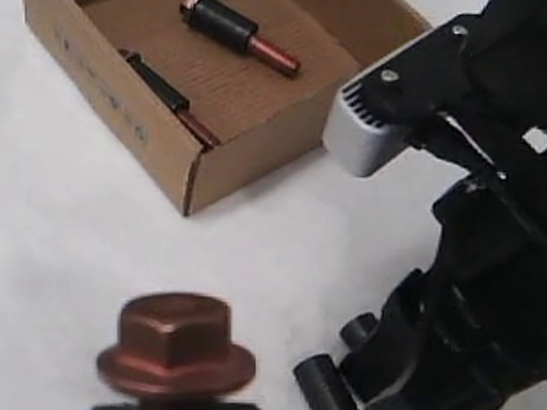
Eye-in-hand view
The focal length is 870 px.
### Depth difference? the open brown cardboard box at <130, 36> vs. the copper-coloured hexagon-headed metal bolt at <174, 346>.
36 cm.

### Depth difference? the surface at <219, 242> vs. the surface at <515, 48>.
18 cm.

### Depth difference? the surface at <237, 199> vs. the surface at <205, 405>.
32 cm.

